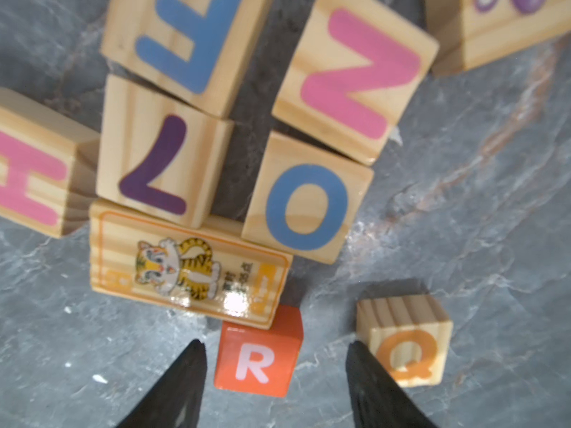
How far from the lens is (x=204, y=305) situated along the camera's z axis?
79 millimetres

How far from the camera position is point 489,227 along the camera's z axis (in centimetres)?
8.8

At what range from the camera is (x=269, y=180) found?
0.215 ft

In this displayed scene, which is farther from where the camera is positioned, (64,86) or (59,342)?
(59,342)

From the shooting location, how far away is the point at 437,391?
119 millimetres

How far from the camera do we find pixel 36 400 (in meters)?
0.115

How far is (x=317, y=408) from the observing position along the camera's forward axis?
12.1 centimetres

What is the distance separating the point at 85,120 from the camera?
72 mm

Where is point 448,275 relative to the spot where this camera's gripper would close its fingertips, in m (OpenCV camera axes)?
(0.065, -0.028, 0.000)

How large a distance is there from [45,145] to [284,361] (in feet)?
0.311

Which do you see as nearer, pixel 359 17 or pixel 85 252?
pixel 359 17

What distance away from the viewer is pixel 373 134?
6.2 cm

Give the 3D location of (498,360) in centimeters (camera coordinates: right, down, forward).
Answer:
(9.8, 6.3, 11.3)

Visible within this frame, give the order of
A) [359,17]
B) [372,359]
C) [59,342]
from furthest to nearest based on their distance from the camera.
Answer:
1. [59,342]
2. [372,359]
3. [359,17]

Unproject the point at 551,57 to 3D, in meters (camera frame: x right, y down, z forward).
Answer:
(0.076, -0.041, 0.070)

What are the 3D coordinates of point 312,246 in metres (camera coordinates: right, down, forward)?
(0.008, 0.009, 0.073)

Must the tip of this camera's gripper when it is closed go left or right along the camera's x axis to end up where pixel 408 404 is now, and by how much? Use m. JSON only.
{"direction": "right", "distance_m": 0.034}

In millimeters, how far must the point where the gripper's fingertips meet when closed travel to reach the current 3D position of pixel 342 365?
35

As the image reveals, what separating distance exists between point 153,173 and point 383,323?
0.087 metres

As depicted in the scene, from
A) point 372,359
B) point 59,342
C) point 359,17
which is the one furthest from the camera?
point 59,342

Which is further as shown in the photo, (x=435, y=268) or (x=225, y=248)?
(x=435, y=268)

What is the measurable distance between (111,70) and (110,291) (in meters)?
0.063

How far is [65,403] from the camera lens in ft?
0.381

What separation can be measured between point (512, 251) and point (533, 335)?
0.046 m

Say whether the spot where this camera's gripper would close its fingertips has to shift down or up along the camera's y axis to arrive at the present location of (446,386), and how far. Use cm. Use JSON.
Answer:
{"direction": "down", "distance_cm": 2.7}

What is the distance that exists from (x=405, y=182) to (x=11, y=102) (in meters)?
0.115

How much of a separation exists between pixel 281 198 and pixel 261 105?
27 millimetres
